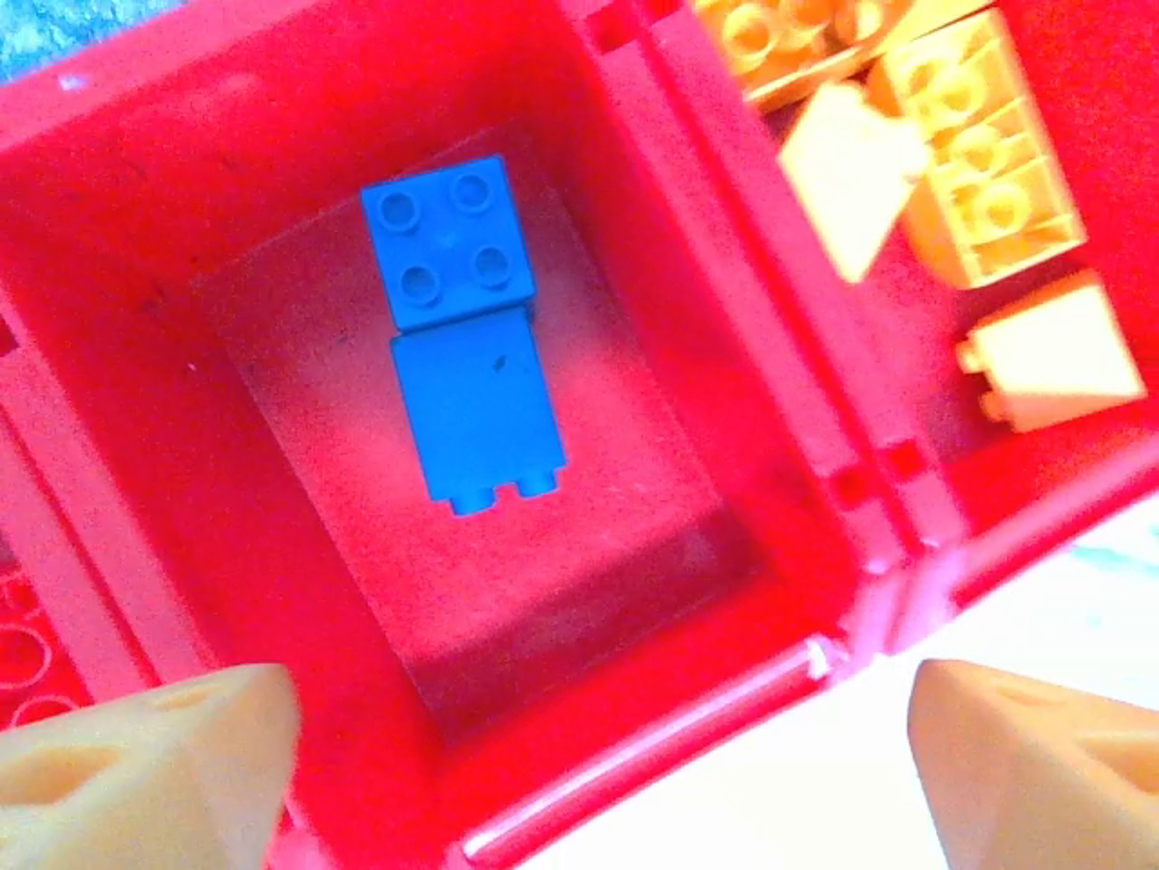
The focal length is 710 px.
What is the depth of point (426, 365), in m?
0.16
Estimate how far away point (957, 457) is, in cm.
20.2
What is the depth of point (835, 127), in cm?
16.8
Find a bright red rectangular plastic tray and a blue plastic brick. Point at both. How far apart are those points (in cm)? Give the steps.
Bright red rectangular plastic tray: at (790, 490), depth ≈ 13.9 cm
Blue plastic brick: at (444, 225), depth ≈ 15.4 cm
Difference in the image plane ≈ 9.0 cm
Depth difference = 15.4 − 13.9 = 1.5 cm
Total distance = √(difference in the image plane² + depth difference²) = √(9.0² + 1.5²) = 9.1 cm
